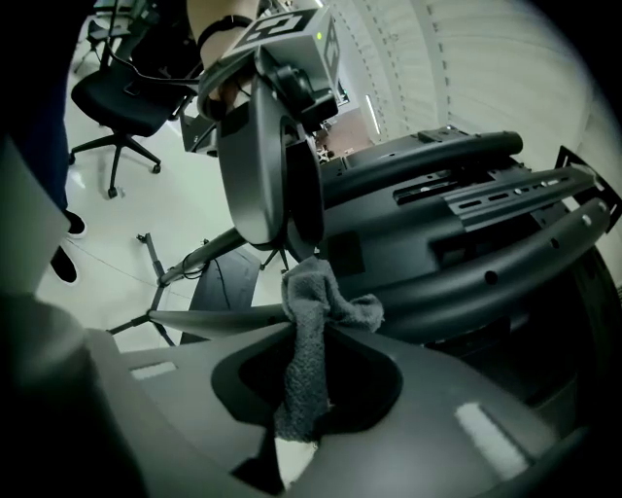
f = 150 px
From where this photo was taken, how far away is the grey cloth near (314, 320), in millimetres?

Estimated at 96 millimetres.

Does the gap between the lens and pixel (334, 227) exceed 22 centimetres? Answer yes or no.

Yes.

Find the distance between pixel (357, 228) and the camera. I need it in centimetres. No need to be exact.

It's 29 centimetres away.

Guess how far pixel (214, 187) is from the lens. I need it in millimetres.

1232 millimetres, roughly.

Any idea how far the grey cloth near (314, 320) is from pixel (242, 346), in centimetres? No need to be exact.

Estimated: 5 centimetres.

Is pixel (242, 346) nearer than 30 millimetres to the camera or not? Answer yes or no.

No.

